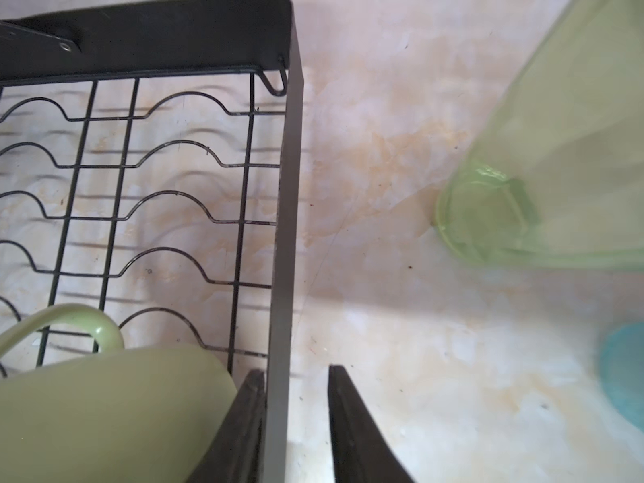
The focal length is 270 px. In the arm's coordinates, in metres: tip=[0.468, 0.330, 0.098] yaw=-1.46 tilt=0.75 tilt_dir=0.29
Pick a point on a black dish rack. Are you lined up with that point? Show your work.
Black dish rack: at (134, 42)
Where the gripper would land, going straight down: (316, 358)
Gap right in the image ≈ -0.103 m
Gap up in the image ≈ 0.175 m
Image right, in the arm's axes = (cos(yaw), sin(yaw)) = (cos(-1.46), sin(-1.46)) = (0.111, -0.994)
Image up, in the arm's axes = (-sin(yaw), cos(yaw)) = (0.994, 0.111)
Move = gap right × image right + gap up × image up = -0.103 × (0.111, -0.994) + 0.175 × (0.994, 0.111) = (0.163, 0.122) m
Goal = tip + move = (0.468, 0.330) + (0.163, 0.122) = (0.631, 0.452) m
Length of the move = √(0.163² + 0.122²) = 0.204 m
Lined up (within 0.02 m)? 0.204 ≥ 0.02, so no
